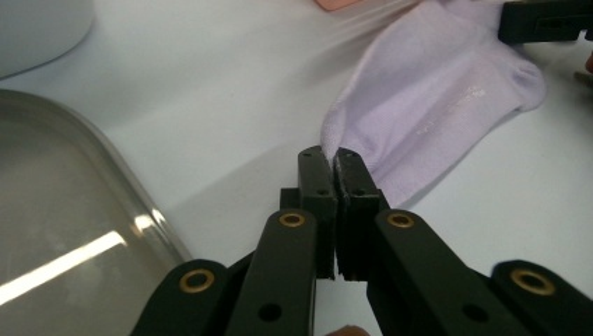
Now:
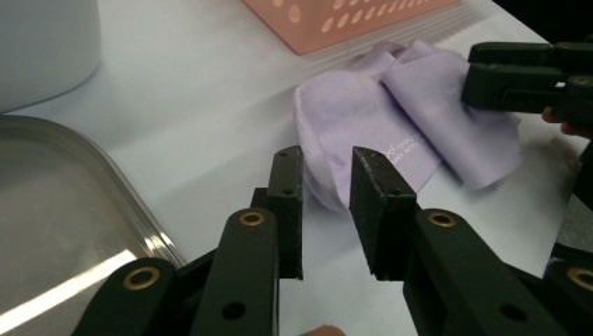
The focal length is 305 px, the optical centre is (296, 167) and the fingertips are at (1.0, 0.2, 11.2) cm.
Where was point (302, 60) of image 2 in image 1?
[331, 19]
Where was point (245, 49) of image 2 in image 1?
[266, 6]
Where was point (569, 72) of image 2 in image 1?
out of view
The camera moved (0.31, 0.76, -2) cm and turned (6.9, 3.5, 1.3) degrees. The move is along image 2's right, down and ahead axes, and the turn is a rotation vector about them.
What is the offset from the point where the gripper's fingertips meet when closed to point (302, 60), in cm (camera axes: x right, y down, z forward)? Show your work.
Match in image 1: (331, 19)
Lens distortion: small
Without the rotation = (331, 19) rotated by (-6.9, -3.5, -1.3) degrees = (308, 62)
Disparity in x = 308 - 302 = 6 px, too small to triangulate
Depth by eye ≈ 18.8 cm
Right of the camera = (x - centre x) · depth / focal length = (302 - 296) · 18.8 / 305 = 0.4 cm
Down from the camera = (y - centre y) · depth / focal length = (60 - 167) · 18.8 / 305 = -6.6 cm
From the fingertips = (right, down, depth) - fingertips = (0.4, -6.6, 18.8) - (1.0, 0.2, 11.2) = (-0.6, -6.8, 7.6) cm
Would closing now pinch that exact spot? no
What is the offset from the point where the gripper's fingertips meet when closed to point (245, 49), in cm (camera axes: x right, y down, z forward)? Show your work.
Match in image 1: (266, 6)
Lens distortion: small
Without the rotation = (266, 6) rotated by (-6.9, -3.5, -1.3) degrees = (246, 50)
Disparity in x = 246 - 245 = 1 px, too small to triangulate
Depth by eye ≈ 17.6 cm
Right of the camera = (x - centre x) · depth / focal length = (245 - 296) · 17.6 / 305 = -2.9 cm
Down from the camera = (y - centre y) · depth / focal length = (49 - 167) · 17.6 / 305 = -6.8 cm
From the fingertips = (right, down, depth) - fingertips = (-2.9, -6.8, 17.6) - (1.0, 0.2, 11.2) = (-3.9, -7.0, 6.4) cm
Would closing now pinch that exact spot? no
